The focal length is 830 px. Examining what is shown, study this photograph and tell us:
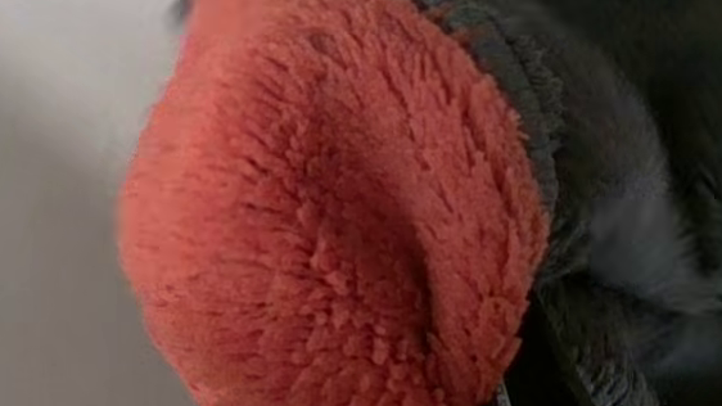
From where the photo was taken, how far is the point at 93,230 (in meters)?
0.21

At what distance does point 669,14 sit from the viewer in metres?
0.16

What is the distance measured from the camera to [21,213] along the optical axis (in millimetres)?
198

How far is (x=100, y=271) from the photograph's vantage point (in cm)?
20.7
